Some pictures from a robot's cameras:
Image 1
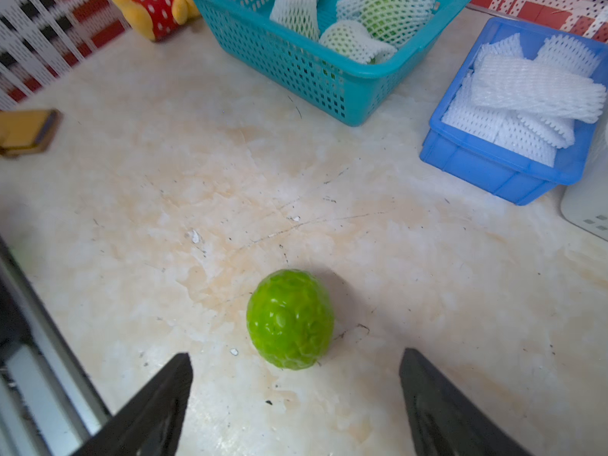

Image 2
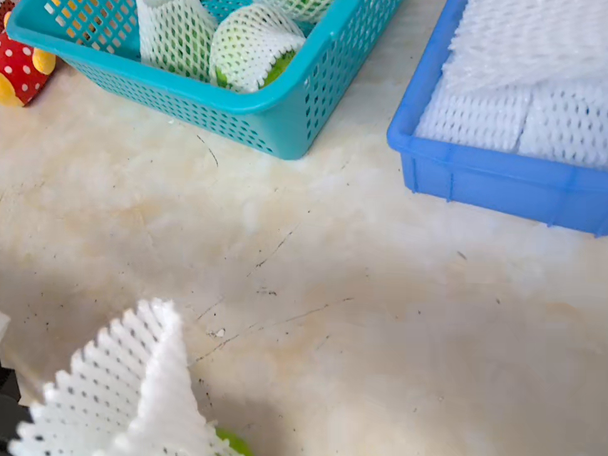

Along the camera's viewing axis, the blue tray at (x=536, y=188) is 26 cm out.
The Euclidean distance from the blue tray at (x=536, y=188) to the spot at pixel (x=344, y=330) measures 13 cm.
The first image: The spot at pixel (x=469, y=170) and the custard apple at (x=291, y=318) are 24 cm apart.
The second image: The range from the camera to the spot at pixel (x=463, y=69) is 25 cm.
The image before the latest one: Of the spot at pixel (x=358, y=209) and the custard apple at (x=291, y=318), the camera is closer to the custard apple at (x=291, y=318).
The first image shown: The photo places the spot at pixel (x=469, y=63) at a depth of 30 cm.
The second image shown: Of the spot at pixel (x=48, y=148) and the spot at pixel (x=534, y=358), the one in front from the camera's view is the spot at pixel (x=534, y=358).
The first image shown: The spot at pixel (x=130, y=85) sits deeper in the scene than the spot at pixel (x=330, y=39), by 11 cm.
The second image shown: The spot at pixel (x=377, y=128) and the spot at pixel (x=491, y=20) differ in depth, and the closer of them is the spot at pixel (x=491, y=20).
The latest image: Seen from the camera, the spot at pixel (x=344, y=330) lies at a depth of 28 cm.
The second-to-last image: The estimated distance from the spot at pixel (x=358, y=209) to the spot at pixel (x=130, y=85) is 42 cm.
